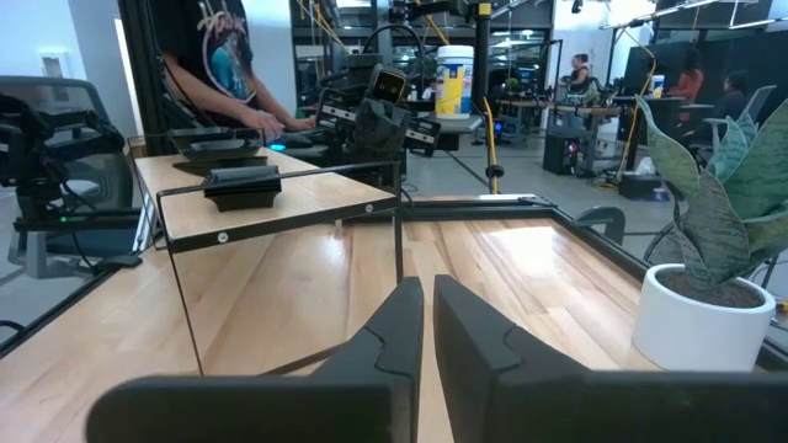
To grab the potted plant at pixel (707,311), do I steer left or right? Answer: Right.
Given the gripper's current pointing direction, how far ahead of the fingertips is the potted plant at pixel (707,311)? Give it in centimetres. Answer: 18.9 cm.
